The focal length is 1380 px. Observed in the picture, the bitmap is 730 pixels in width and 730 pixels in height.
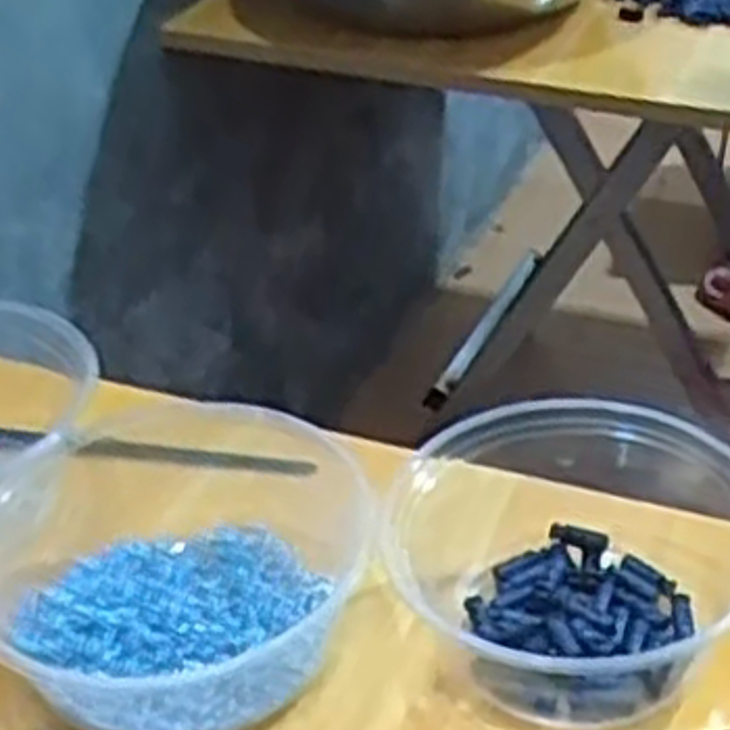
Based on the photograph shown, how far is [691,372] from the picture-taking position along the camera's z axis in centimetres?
129.7

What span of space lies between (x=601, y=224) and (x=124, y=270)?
409mm

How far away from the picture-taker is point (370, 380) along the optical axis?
1398 millimetres

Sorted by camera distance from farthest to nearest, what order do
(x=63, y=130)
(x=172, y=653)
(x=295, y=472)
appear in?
(x=63, y=130) > (x=295, y=472) > (x=172, y=653)

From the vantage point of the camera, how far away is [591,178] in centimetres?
113.6

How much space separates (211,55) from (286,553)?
1.830 ft

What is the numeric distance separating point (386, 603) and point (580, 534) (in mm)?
79

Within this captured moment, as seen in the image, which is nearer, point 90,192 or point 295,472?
point 295,472

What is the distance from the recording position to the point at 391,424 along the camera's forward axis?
141.9 centimetres

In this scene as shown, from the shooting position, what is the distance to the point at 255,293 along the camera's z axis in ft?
3.951

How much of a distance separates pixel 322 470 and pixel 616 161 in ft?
2.025

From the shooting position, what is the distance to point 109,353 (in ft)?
3.472

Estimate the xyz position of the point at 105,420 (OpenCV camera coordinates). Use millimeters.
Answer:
(-115, 25, 629)

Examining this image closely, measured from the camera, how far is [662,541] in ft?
1.783

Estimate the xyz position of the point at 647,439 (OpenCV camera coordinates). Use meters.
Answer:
(0.108, 0.028, 0.519)

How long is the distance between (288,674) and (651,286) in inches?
31.80

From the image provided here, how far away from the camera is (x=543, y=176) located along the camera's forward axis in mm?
1782

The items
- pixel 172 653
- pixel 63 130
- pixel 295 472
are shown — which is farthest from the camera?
pixel 63 130

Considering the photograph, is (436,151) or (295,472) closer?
(295,472)

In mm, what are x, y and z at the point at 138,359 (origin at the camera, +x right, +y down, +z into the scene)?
(-173, -4, 1080)

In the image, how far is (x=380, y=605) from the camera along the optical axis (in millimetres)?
524

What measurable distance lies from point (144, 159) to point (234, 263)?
15.7 centimetres

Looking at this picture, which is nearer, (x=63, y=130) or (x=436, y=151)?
(x=63, y=130)
